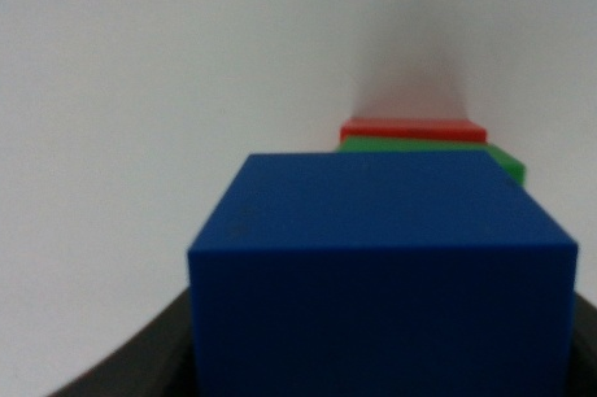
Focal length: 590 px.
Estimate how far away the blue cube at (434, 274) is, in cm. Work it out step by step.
Real span ≈ 5.6 cm
Endpoints: (190, 274), (575, 274)
Span in pixels = 575 − 190 = 385 px
Distance from the camera = focal length × real span / span in pixels = 590 × 5.6 / 385 = 8.6 cm
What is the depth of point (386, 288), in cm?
8.5
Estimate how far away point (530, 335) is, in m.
0.087
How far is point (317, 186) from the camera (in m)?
0.115
